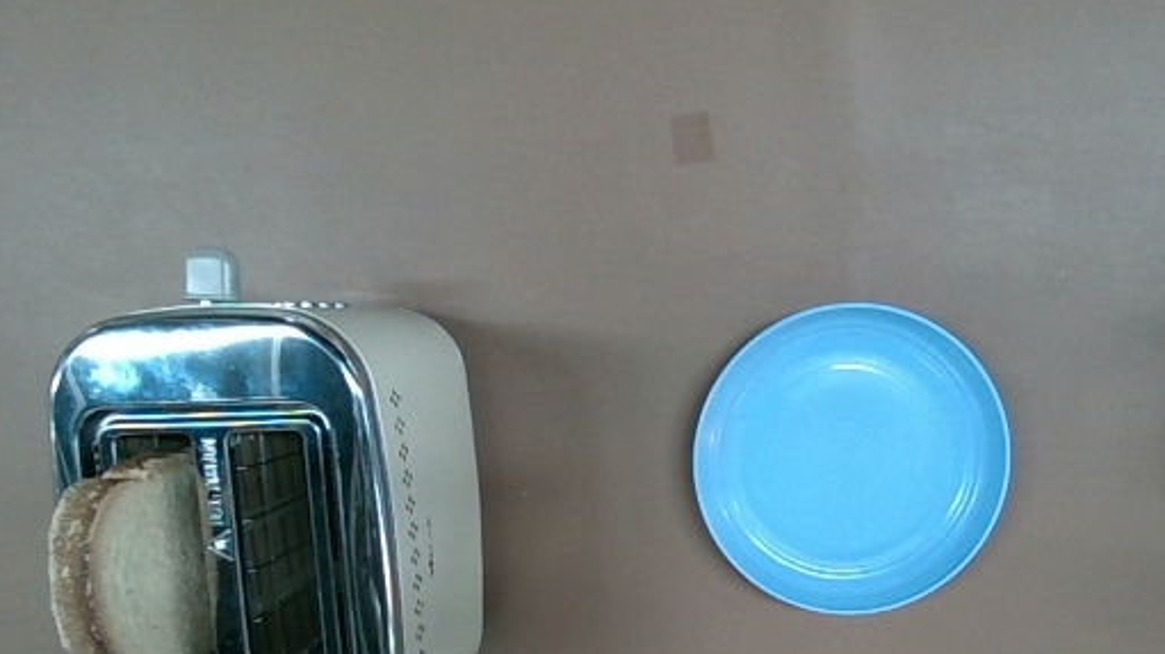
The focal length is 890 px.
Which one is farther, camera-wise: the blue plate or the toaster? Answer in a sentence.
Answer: Of the blue plate and the toaster, the more remote from the camera is the blue plate.
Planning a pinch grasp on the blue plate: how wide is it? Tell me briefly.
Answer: Measured across, the blue plate comes to 19.9 cm.
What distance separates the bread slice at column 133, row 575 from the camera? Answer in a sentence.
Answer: In this image, the depth of the bread slice at column 133, row 575 is roughly 38.3 cm.
